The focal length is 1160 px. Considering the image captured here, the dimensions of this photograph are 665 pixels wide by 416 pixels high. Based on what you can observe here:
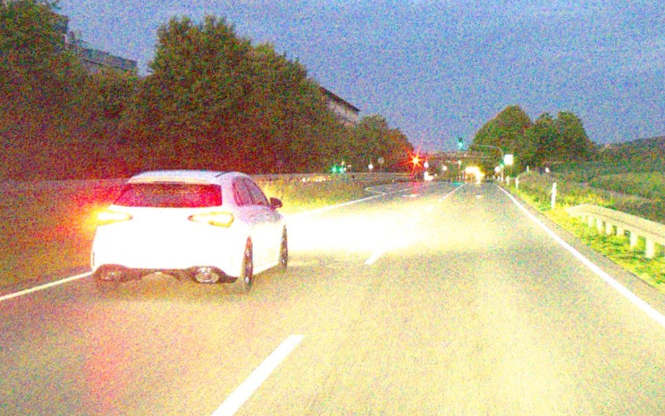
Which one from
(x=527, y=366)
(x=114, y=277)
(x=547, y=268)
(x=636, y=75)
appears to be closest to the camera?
(x=527, y=366)

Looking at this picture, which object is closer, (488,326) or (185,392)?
(185,392)

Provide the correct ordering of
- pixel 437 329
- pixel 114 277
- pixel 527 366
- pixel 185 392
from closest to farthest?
1. pixel 185 392
2. pixel 527 366
3. pixel 437 329
4. pixel 114 277

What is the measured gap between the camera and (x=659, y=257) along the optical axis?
1793 centimetres

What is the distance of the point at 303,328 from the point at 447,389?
3.32 m

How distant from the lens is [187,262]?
12414 millimetres

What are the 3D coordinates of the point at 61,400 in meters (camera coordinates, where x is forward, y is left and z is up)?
(7.91, 1.75, -1.20)

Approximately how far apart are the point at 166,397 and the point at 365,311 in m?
4.80

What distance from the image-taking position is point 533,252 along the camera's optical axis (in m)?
21.2

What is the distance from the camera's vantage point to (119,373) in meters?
8.80

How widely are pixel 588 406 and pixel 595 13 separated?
26.1 feet

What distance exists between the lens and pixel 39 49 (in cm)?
5101

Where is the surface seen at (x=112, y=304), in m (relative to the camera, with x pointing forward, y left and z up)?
(12.94, 2.35, -0.99)

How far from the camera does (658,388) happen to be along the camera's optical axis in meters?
8.00

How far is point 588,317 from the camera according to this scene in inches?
464

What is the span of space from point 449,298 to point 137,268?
361cm

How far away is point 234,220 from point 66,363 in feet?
13.6

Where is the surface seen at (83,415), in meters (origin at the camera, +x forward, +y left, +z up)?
(7.45, 1.52, -1.22)

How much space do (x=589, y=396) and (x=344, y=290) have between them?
7.06m

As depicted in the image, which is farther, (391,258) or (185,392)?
(391,258)

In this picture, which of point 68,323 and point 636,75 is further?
point 636,75

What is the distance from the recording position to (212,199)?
1301 centimetres

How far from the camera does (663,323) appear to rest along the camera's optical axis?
11.2 m
